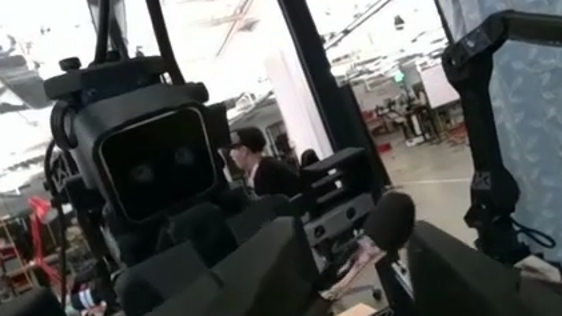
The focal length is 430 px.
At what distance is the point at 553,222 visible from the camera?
213.0 cm

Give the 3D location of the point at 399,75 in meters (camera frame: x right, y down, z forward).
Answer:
(1.434, -0.993, 5.131)

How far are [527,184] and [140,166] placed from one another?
244.8 centimetres

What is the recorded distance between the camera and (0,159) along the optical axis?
5.10m

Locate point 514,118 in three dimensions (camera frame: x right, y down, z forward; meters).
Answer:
(1.218, -0.209, 2.163)

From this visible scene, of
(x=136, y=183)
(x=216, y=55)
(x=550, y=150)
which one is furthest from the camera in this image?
(x=216, y=55)

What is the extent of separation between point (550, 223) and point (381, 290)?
1.92 meters

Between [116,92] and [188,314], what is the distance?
187 millimetres

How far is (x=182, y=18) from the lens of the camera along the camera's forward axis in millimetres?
4749

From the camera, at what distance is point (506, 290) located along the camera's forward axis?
6.6cm

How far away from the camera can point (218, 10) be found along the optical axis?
188.37 inches

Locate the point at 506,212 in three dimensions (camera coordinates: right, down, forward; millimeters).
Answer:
(415, 101, 759)

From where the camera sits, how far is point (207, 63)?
16.409 ft

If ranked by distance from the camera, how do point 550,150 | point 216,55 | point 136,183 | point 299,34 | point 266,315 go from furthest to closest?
point 216,55 → point 550,150 → point 299,34 → point 136,183 → point 266,315

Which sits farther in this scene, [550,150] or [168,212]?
[550,150]

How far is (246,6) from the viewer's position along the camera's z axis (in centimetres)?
484.4

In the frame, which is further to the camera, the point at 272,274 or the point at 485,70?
the point at 485,70

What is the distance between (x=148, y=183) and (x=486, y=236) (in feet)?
2.46

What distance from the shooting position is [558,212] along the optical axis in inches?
82.37

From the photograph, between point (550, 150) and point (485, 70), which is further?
point (550, 150)

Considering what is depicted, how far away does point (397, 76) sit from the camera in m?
5.14

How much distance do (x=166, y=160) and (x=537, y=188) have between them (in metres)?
2.43

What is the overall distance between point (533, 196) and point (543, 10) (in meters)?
0.94
